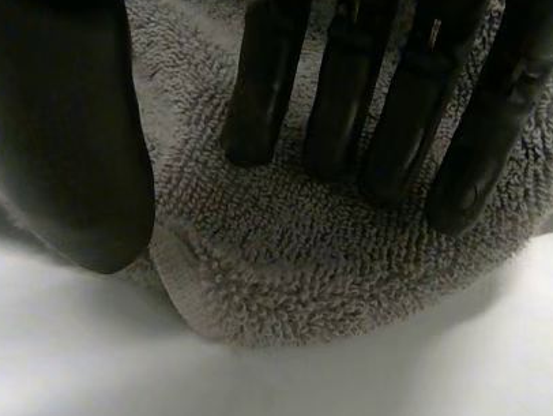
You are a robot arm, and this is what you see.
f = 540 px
[request] Let me know the depth of pixel column 496, row 367.
[reply] 191 mm
[request] Report the depth value at pixel column 474, row 400.
[reply] 177 mm
[request] Distance between pixel column 177, row 386 and pixel column 476, row 401 please
[reply] 100 mm
[request] From this vantage point, how far off is pixel column 177, row 386?
[reply] 156 mm
[request] Work out how far pixel column 476, row 401 is from the camera's viewpoint.
[reply] 176 mm
